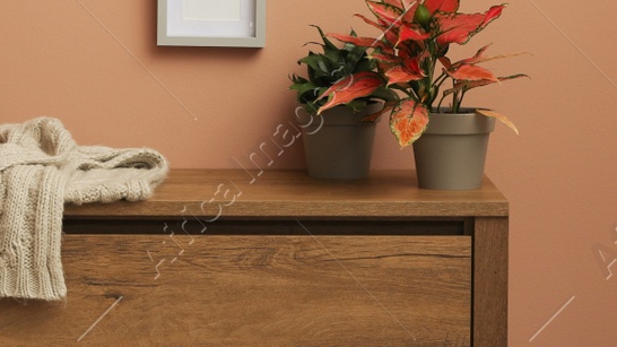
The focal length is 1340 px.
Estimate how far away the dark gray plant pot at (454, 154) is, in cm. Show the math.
Edge pixels: (412, 147), (487, 147)
Actual span ≈ 12.0 cm
Span in the image = 487 - 412 = 75 px
Distance = focal length * actual span / span in the image = 1340 * 12.0 / 75 = 214.4 cm
